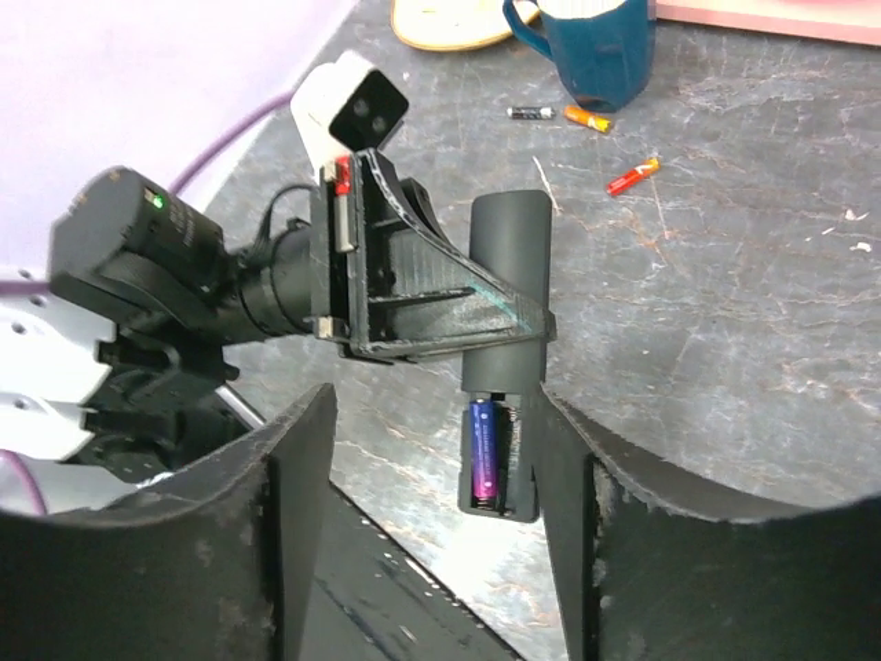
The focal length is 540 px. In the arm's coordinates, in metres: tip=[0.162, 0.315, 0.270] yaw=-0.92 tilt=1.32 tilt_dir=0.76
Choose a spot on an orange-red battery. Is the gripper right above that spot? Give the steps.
Orange-red battery: pixel (643, 171)
Going straight down, the gripper lands at: (523, 459)
Error right in the picture: about 0.079 m
Error up in the picture: about 0.244 m
Picture right, in the arm's axes = (cos(yaw), sin(yaw)) = (cos(-0.92), sin(-0.92)) = (0.606, -0.796)
Picture up, in the arm's axes = (-sin(yaw), cos(yaw)) = (0.796, 0.606)
Move = error right * picture right + error up * picture up = 0.079 * (0.606, -0.796) + 0.244 * (0.796, 0.606) = (0.242, 0.085) m
New position = tip + move = (0.162, 0.315) + (0.242, 0.085) = (0.404, 0.400) m
Length of the move = sqrt(0.242^2 + 0.085^2) = 0.256 m
Lined up (within 0.02 m)? 0.256 >= 0.02, so no
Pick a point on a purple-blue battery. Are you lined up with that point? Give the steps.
Purple-blue battery: pixel (485, 460)
Going straight down, the gripper lands at: (523, 459)
Error right in the picture: about -0.016 m
Error up in the picture: about 0.000 m
Picture right, in the arm's axes = (cos(yaw), sin(yaw)) = (cos(-0.92), sin(-0.92)) = (0.606, -0.796)
Picture up, in the arm's axes = (-sin(yaw), cos(yaw)) = (0.796, 0.606)
Move = error right * picture right + error up * picture up = -0.016 * (0.606, -0.796) + 0.000 * (0.796, 0.606) = (-0.010, 0.013) m
New position = tip + move = (0.162, 0.315) + (-0.010, 0.013) = (0.152, 0.328) m
Length of the move = sqrt((-0.010)^2 + 0.013^2) = 0.016 m
Lined up (within 0.02 m)? 0.016 < 0.02, so yes
